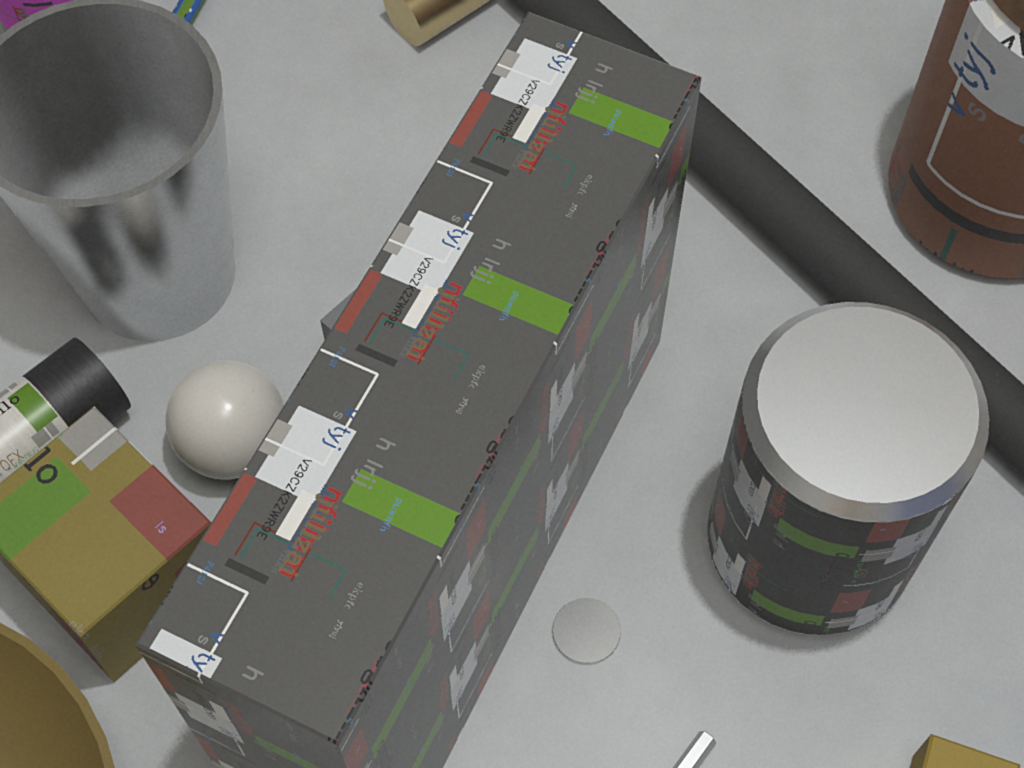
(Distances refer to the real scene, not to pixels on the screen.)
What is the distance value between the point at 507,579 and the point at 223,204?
0.571ft

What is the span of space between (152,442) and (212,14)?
20.4 centimetres

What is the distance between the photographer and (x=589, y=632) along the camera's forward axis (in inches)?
22.07

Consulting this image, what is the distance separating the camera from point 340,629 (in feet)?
1.295

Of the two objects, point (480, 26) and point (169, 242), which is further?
point (480, 26)

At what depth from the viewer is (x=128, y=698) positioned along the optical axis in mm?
552

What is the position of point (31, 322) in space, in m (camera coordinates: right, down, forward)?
(-0.186, -0.024, 0.622)

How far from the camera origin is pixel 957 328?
59.2cm

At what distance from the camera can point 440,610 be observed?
43.0cm

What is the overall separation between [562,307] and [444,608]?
8.7 cm

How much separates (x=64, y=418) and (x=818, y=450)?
0.268 m

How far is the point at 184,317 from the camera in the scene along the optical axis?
1.990ft

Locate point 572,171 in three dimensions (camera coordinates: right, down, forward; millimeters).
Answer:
(17, -60, 458)

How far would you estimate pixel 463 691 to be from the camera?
1.696ft

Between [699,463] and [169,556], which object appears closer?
[169,556]

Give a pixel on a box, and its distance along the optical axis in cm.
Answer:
(440, 425), 42.0 cm

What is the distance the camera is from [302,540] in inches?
15.97

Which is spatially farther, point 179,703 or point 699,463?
point 699,463
